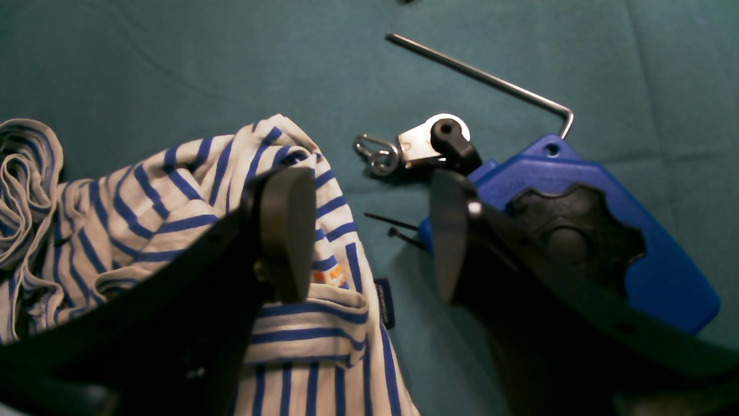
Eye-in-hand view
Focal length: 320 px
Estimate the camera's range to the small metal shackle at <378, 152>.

Roughly 20.7 cm.

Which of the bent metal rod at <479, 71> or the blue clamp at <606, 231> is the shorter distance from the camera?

The blue clamp is the nearer one.

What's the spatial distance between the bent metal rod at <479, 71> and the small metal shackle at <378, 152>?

It comes to 9.0 cm.

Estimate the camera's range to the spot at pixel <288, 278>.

It's 8.8 cm away.

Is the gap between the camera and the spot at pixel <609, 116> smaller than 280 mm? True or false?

true

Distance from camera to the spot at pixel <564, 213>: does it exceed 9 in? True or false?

false

